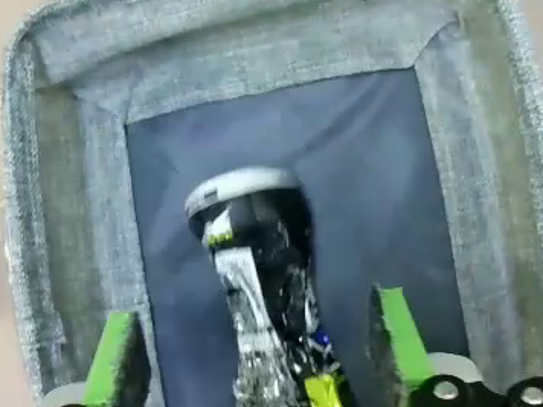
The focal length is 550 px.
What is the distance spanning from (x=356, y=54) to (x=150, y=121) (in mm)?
117

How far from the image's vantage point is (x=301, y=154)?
0.936 feet

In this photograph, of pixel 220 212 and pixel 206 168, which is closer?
pixel 220 212

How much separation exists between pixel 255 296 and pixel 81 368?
9.4 centimetres

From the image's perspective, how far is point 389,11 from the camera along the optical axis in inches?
10.49

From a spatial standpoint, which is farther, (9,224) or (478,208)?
(478,208)

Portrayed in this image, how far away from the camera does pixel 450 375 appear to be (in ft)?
0.353

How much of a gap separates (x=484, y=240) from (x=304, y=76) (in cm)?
12.6

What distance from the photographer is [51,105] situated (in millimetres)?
261

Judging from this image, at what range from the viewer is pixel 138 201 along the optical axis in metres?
0.292

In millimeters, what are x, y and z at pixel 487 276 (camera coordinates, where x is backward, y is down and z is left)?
(-264, 37, -109)

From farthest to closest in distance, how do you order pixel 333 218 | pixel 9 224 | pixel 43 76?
pixel 333 218 > pixel 43 76 > pixel 9 224

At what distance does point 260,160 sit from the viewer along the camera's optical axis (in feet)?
0.944

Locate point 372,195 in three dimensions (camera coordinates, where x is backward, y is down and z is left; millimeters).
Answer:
(-279, -4, -52)

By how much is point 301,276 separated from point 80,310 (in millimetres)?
121

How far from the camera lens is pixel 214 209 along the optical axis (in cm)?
24.1

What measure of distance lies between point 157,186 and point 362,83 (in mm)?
122

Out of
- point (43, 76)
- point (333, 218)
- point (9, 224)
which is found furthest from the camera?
point (333, 218)

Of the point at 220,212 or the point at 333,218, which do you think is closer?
the point at 220,212

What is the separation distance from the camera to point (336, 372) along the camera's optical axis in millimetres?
231

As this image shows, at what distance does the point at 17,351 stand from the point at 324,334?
0.623ft

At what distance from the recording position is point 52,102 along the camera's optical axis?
26.1 centimetres

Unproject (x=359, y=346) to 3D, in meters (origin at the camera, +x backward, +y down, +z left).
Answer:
(-0.272, 0.073, -0.045)
